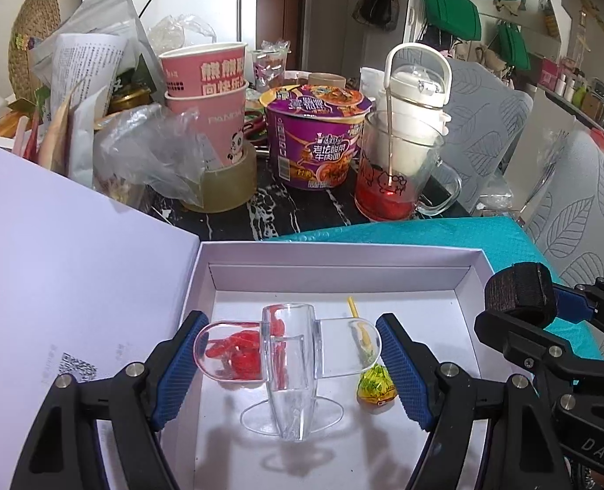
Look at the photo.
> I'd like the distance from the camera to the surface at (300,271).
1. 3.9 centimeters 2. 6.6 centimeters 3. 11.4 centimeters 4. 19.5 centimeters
4
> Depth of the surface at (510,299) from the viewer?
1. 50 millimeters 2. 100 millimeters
2
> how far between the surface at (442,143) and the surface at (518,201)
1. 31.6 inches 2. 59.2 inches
2
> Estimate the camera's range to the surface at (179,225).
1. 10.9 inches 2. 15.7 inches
1
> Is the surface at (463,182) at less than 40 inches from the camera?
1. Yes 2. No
1
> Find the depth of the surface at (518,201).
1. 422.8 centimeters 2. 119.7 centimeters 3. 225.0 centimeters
2
